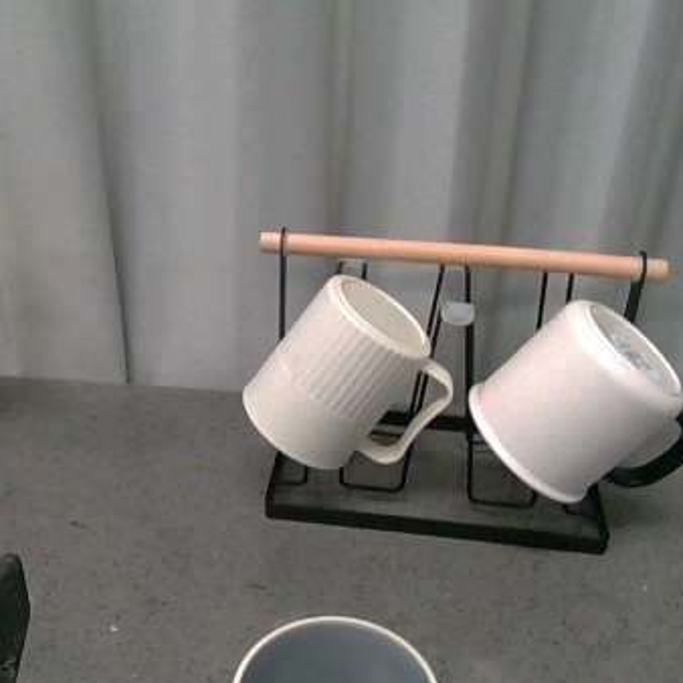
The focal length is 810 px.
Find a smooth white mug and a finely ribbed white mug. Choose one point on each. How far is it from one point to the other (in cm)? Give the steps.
Smooth white mug: at (576, 401), depth ≈ 44.0 cm
Finely ribbed white mug: at (336, 372), depth ≈ 46.9 cm
Gap across the image ≈ 13.1 cm
Depth gap = 46.9 - 44.0 = 2.9 cm
Distance = √(gap across the image² + depth gap²) = √(13.1² + 2.9²) = 13.4 cm
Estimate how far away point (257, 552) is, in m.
0.519
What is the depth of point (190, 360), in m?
0.695
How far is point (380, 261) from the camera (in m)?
0.541
